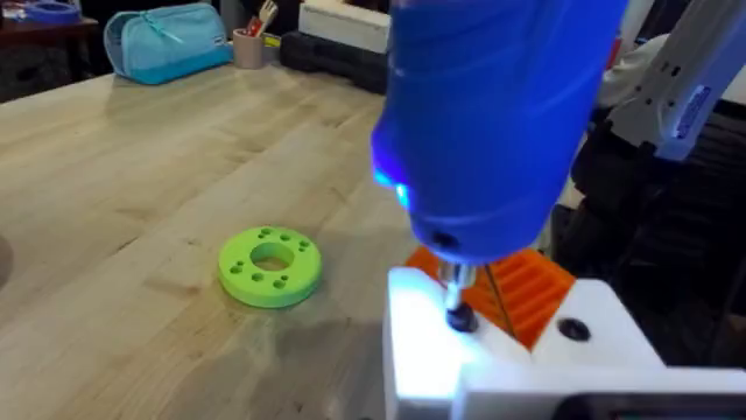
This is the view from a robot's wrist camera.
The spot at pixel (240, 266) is 18 mm above the table.
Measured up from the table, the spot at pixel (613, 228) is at 70 mm.
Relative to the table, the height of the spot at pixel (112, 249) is 0 mm.
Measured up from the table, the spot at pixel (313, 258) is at 20 mm.
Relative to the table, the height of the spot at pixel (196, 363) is 0 mm.
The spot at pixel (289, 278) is 20 mm above the table.
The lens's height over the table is 279 mm.
